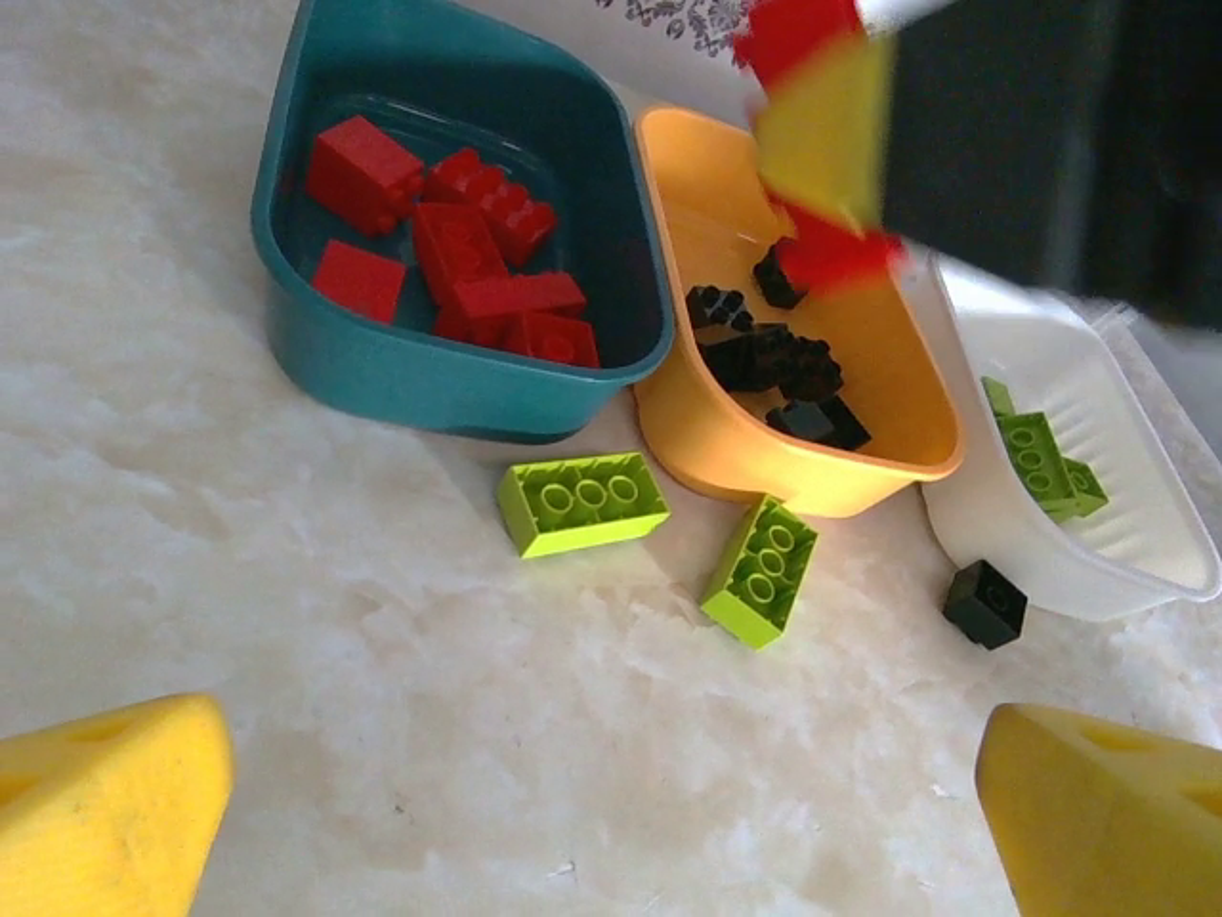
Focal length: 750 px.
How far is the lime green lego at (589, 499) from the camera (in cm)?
32.0
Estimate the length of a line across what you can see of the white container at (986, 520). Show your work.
Real size ~ 22.2 cm
Edge pixels: (933, 271), (1116, 617)
Apparent size = sqrt((1116 - 933)**2 + (617 - 271)**2) = 391 px
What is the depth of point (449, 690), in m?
0.26
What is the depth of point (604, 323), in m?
0.36
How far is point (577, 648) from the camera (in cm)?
28.6
